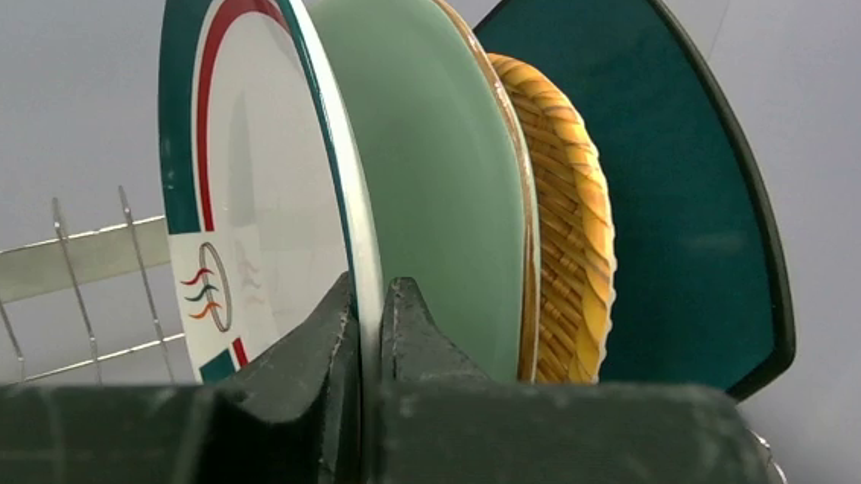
distance from fingertips to the plate located at (449,171): 34mm.
